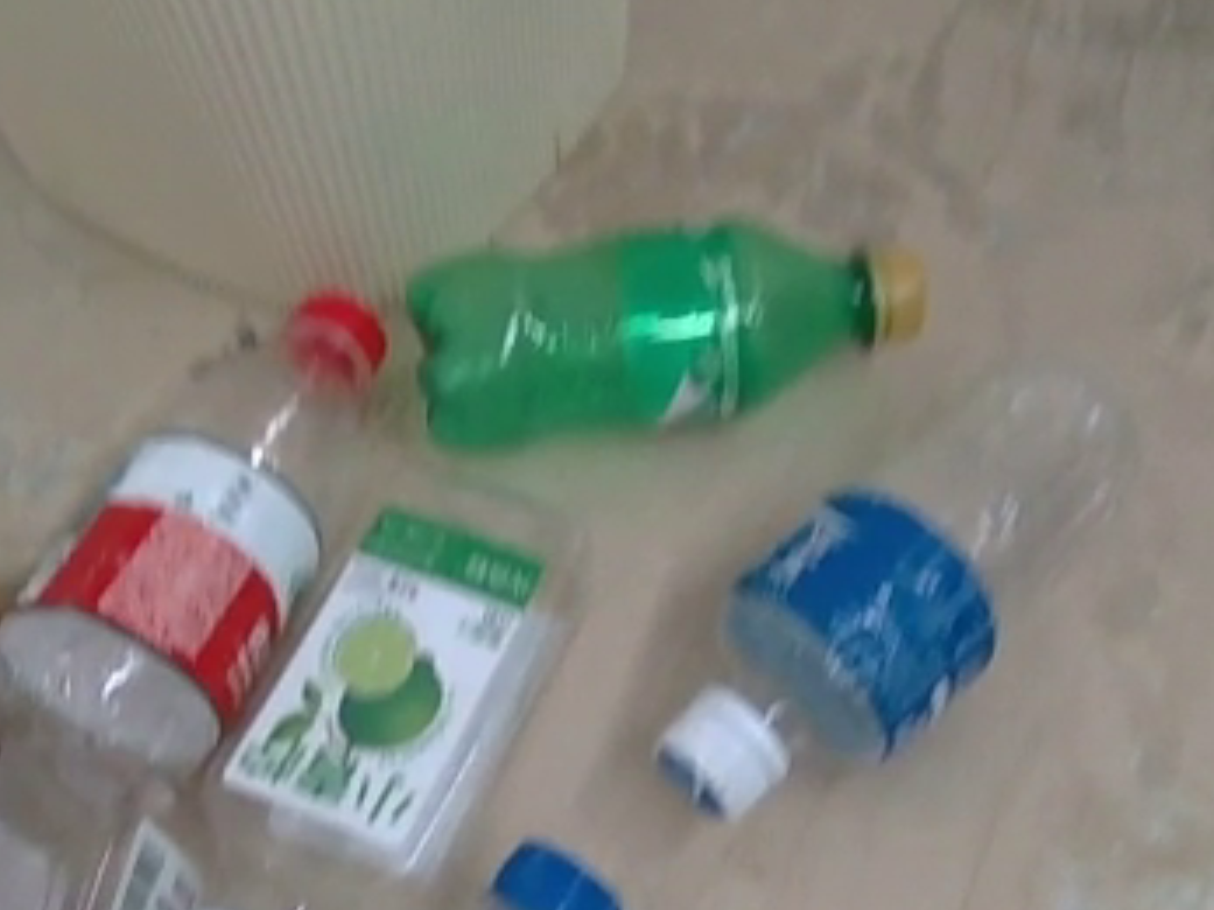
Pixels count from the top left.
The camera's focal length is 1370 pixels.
<question>To line the blue-label bottle at pixel (886,617) up horizontally with the green bottle at pixel (641,330) in the image, which way should it slide, left or right?</question>
<answer>Left</answer>
<question>To get the blue-label bottle at pixel (886,617) out of the picture by the shortest sideways route, do I slide it right or left?</question>
<answer>Right</answer>
<question>Suppose a robot must pull the bin at pixel (274,5), not push it, so it ends up further off-centre in the image. Which side of the bin at pixel (274,5) should the gripper hold, right or left?</question>
<answer>Left</answer>
